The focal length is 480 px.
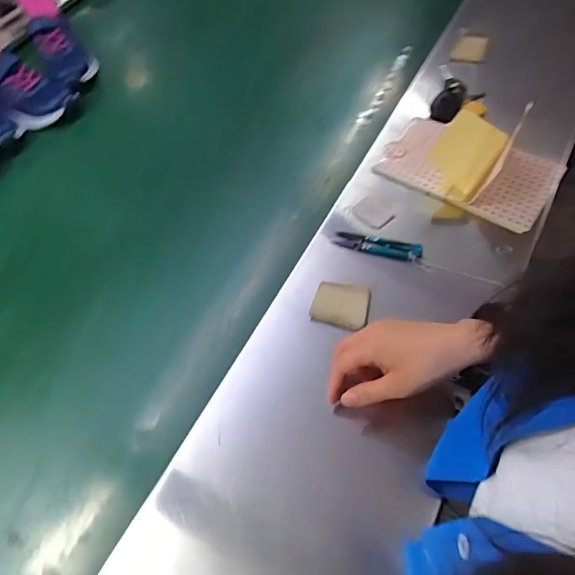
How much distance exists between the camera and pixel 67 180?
835mm

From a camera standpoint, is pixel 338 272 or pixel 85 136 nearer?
pixel 338 272

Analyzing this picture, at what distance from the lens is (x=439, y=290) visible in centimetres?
54.7

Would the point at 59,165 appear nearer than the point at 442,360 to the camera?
No

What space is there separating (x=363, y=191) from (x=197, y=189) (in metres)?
0.540

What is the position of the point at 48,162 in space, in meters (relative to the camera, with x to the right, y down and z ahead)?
(-0.408, -0.213, 0.810)

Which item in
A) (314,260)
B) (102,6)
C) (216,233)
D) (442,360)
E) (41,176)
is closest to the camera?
(442,360)

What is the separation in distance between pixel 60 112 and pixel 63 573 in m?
0.663

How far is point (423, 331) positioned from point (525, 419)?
0.146 metres

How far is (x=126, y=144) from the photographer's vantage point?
36.08 inches

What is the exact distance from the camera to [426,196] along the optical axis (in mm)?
613

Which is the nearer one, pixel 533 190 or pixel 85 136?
pixel 533 190

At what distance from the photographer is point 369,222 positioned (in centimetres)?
60.2

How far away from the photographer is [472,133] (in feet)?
2.013

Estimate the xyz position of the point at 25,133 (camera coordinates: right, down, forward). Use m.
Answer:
(-0.445, -0.262, 0.808)

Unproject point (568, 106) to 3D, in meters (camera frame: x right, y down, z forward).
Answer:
(0.458, -0.295, 0.775)

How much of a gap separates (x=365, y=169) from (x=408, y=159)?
0.189 ft

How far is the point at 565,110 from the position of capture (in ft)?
2.551

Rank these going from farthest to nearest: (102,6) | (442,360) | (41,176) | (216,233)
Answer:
(102,6)
(216,233)
(41,176)
(442,360)

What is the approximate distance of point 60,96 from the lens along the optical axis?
0.805 metres

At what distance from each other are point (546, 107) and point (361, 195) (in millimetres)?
386

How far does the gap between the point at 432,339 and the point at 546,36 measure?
0.626 metres

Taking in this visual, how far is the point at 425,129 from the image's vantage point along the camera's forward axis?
65.9 cm
